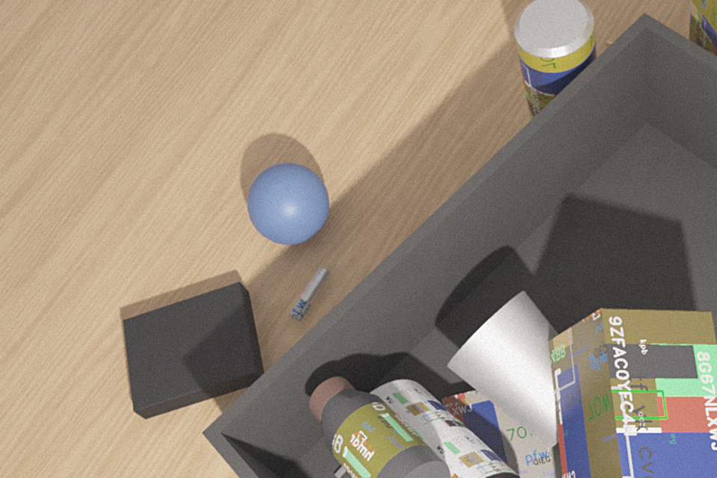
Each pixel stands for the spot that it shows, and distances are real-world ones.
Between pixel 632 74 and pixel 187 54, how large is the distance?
41.7cm

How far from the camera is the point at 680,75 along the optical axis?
682 millimetres

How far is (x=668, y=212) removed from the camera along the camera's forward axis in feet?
2.413

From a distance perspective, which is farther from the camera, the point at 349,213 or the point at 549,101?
the point at 349,213

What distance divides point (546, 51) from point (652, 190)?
150 millimetres

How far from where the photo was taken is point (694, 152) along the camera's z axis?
74.9 centimetres

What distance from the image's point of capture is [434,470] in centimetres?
57.0

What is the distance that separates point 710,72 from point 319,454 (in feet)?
1.218

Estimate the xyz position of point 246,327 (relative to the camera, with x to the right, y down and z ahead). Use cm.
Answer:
(-8.4, 6.7, 75.9)

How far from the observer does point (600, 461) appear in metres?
0.554

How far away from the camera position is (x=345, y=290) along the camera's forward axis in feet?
2.550

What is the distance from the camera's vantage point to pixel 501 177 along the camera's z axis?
2.179 ft

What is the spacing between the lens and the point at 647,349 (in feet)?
1.830

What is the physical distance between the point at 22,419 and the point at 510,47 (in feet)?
1.630

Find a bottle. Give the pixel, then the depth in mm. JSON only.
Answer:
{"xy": [371, 435], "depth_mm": 581}

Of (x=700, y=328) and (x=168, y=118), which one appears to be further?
(x=168, y=118)

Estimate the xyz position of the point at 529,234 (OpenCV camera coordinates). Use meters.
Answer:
(0.128, -0.003, 0.754)

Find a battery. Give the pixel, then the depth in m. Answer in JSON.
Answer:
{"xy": [310, 294], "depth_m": 0.772}

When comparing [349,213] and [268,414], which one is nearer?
[268,414]
